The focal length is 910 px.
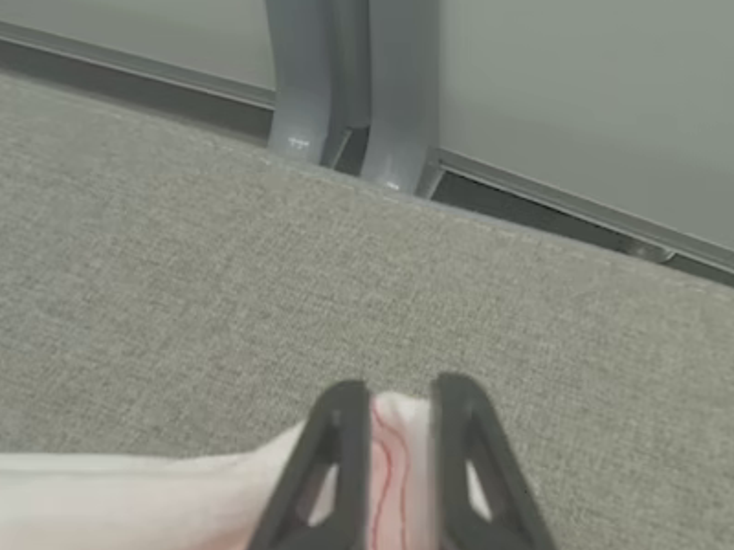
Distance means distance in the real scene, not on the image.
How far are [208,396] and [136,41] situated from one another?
53.5 centimetres

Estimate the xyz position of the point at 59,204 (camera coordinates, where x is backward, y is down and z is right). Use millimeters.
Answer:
(-225, -17, -76)

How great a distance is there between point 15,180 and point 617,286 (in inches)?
5.95

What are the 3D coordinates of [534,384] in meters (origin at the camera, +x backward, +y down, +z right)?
(-0.193, 0.024, 0.035)

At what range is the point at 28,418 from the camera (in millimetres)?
184

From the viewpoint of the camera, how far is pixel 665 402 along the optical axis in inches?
7.53

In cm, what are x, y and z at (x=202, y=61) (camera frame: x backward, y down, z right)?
(-65.6, -15.2, -11.9)

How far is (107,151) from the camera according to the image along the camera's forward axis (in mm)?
239

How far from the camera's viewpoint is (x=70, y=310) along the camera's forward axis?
202 millimetres

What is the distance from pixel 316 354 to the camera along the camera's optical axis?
0.197 m

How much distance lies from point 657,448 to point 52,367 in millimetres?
128

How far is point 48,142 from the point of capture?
24.1 cm

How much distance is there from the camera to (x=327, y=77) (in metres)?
0.583

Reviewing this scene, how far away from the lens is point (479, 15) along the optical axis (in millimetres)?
514

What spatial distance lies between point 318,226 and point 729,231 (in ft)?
1.350

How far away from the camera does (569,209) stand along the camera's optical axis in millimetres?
592
